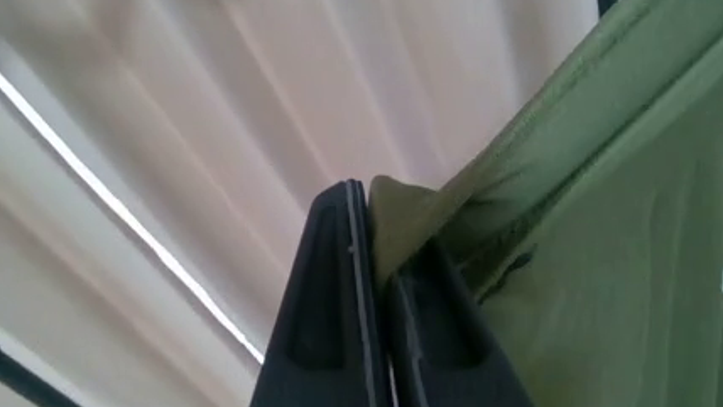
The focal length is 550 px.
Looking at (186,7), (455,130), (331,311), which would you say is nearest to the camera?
(331,311)

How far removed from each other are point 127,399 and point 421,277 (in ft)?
3.033

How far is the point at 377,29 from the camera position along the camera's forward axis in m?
0.775

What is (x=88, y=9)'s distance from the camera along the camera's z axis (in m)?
0.601

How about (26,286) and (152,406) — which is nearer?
(26,286)

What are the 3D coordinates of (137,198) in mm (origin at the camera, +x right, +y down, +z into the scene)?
(-291, -7, 706)

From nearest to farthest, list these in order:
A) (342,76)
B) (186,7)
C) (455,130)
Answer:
(186,7) < (342,76) < (455,130)

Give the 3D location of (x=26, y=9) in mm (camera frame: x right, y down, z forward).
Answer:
(-350, -203, 565)

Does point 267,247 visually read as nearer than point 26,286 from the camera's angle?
No

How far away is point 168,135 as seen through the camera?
2.354 feet

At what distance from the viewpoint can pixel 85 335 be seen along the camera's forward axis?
799 mm

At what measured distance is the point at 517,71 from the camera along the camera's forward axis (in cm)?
92.3

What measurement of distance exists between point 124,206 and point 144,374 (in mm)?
342

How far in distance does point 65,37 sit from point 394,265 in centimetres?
63.3

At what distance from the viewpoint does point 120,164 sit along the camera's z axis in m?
0.677

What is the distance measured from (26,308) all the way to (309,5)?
0.552 metres

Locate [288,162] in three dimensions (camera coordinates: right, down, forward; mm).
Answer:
(-107, -58, 800)

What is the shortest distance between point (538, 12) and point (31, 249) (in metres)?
0.808

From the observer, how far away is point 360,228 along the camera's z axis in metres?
0.106

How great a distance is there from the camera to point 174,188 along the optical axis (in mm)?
748

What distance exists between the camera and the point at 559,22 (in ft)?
2.991

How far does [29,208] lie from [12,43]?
8.46 inches

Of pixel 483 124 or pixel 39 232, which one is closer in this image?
pixel 39 232
